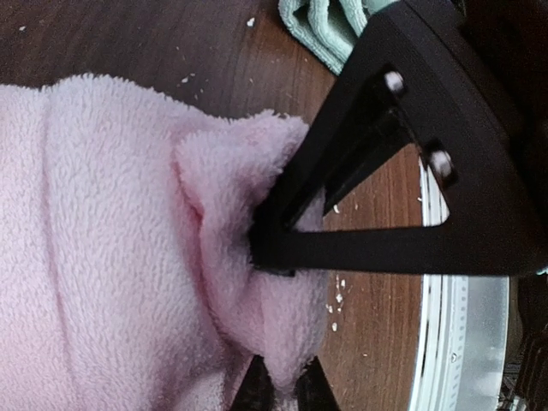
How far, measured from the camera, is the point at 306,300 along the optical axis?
8.0 cm

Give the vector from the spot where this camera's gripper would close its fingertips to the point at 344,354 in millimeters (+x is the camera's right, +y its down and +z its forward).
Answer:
(33, 22, 45)

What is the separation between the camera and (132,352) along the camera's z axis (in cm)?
6.5

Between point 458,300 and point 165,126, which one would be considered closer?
point 165,126

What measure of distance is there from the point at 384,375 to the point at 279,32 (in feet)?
0.728

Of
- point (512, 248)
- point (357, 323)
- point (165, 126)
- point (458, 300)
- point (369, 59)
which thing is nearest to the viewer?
point (512, 248)

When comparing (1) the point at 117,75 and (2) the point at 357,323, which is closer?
(1) the point at 117,75

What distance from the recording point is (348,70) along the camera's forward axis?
0.062m

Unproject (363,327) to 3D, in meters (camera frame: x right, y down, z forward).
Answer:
(0.047, 0.064, 0.150)

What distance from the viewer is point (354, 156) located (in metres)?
0.080

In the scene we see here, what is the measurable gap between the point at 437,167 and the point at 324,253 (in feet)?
0.111

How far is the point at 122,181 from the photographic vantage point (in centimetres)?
6.9

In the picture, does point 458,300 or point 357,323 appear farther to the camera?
point 458,300

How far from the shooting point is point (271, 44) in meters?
0.139

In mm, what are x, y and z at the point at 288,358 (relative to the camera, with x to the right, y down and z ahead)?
(2, 41, 75)

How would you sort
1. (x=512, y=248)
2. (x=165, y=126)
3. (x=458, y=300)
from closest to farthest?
1. (x=512, y=248)
2. (x=165, y=126)
3. (x=458, y=300)

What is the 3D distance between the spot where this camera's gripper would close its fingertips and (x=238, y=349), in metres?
0.018

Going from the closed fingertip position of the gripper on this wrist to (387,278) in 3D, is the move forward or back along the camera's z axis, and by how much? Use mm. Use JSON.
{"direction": "forward", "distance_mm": 80}

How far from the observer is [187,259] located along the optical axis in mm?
78

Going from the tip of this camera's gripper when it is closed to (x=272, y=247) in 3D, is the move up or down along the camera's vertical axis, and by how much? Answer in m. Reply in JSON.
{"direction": "up", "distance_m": 0.043}

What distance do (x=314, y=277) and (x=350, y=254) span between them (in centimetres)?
2.2

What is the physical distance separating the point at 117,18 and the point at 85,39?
0.72 inches

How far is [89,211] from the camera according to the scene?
6.3cm

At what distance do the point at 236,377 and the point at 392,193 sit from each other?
0.512 feet

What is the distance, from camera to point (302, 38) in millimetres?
151

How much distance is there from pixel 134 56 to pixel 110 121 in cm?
4.4

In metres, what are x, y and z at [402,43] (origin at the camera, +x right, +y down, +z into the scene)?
(0.025, -0.035, 0.048)
